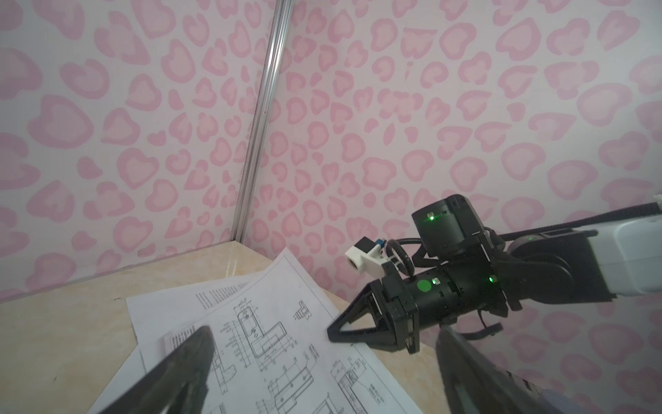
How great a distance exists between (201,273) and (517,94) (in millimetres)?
760

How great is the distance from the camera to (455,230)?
0.898ft

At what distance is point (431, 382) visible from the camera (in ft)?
1.34

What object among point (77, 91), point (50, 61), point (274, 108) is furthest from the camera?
point (274, 108)

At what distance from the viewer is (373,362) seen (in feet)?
0.93

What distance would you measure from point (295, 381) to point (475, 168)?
0.52 metres

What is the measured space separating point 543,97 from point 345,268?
552mm

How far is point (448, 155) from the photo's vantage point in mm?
533

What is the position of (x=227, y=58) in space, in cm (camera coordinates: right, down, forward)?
(-23.1, -33.7, 56.7)

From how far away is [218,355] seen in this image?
268 millimetres

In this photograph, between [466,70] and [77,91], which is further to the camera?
[466,70]

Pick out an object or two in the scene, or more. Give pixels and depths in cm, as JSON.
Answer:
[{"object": "drawing sheet", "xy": [272, 341], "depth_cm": 28.3}]

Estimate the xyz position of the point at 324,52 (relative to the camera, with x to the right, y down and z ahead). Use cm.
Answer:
(0.6, -39.2, 63.5)

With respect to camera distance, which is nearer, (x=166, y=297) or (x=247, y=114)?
(x=166, y=297)

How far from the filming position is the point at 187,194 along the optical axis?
57.7cm

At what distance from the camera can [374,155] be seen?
600 mm

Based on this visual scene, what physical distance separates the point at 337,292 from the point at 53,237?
0.58 meters

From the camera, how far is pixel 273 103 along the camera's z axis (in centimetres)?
70.8
